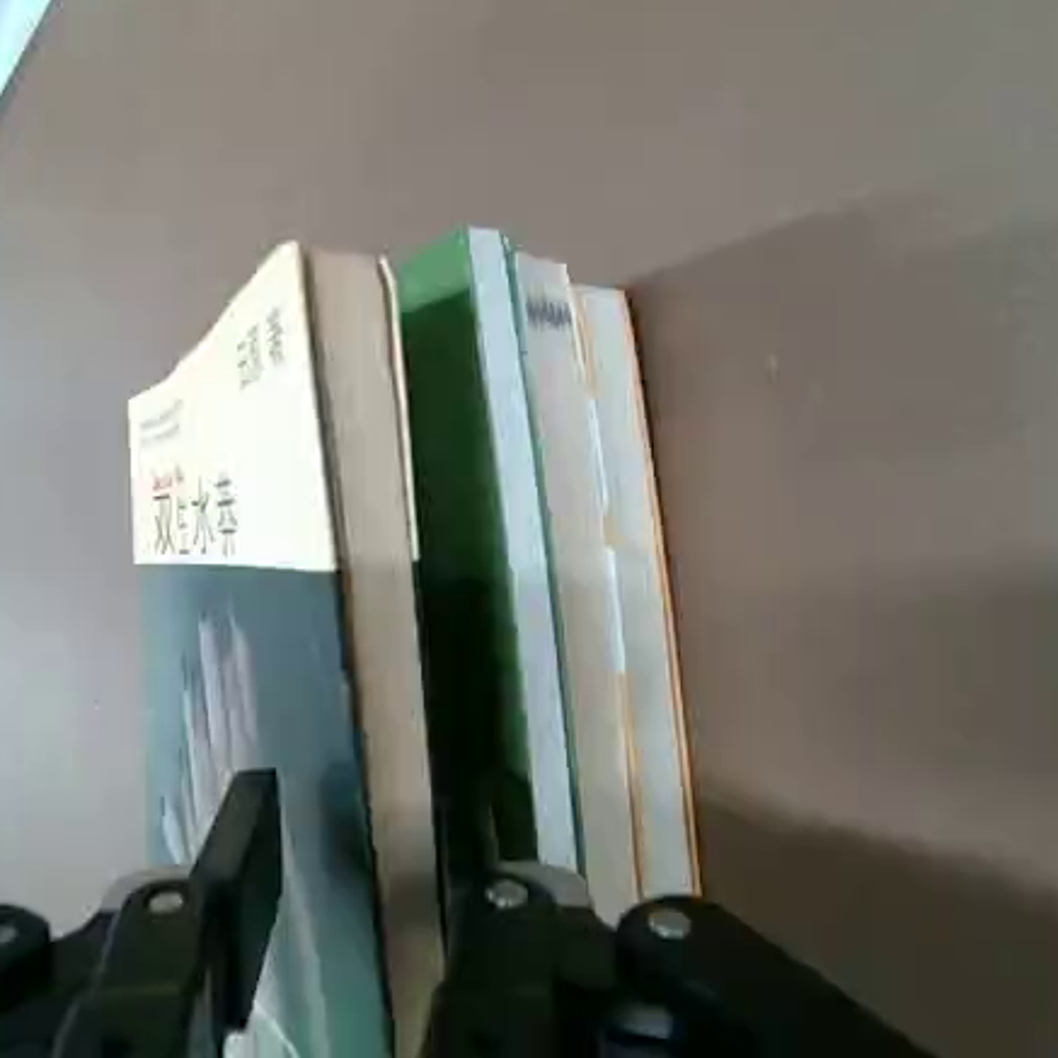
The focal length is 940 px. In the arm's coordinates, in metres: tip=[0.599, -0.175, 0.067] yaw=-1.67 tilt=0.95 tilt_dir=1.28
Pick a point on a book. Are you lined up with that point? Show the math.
Book: at (274, 550)
Where the gripper would land, going straight down: (363, 809)
Gap right in the image ≈ -0.013 m
Gap up in the image ≈ 0.043 m
Image right, in the arm's axes = (cos(yaw), sin(yaw)) = (cos(-1.67), sin(-1.67)) = (-0.099, -0.995)
Image up, in the arm's axes = (-sin(yaw), cos(yaw)) = (0.995, -0.099)
Move = gap right × image right + gap up × image up = -0.013 × (-0.099, -0.995) + 0.043 × (0.995, -0.099) = (0.044, 0.009) m
Target = tip + move = (0.599, -0.175) + (0.044, 0.009) = (0.643, -0.166) m
Distance to move = √(0.044² + 0.009²) = 0.045 m
Lined up (within 0.02 m)? 0.045 ≥ 0.02, so no
